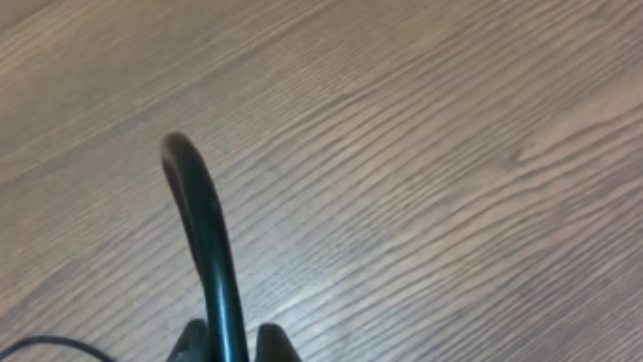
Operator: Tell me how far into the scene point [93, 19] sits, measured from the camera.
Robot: about 0.567 meters
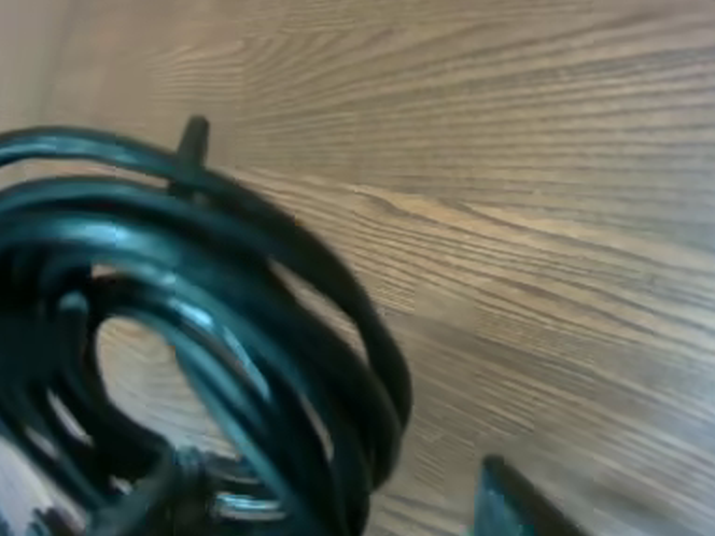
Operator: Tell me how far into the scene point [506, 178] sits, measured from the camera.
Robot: about 0.354 meters
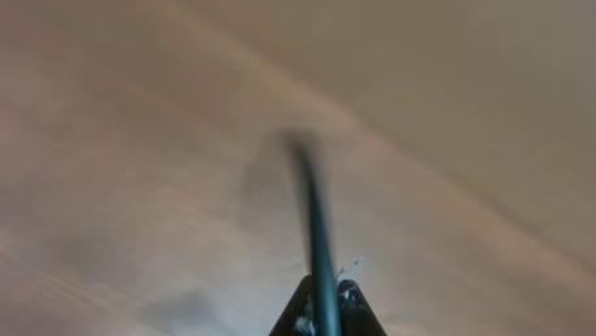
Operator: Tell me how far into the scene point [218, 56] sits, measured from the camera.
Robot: about 0.615 meters
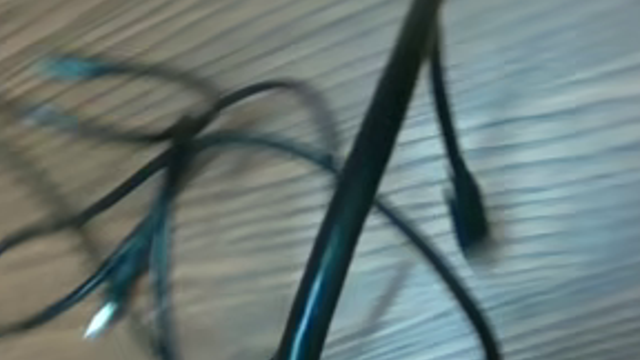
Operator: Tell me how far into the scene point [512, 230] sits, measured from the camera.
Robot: about 0.281 meters
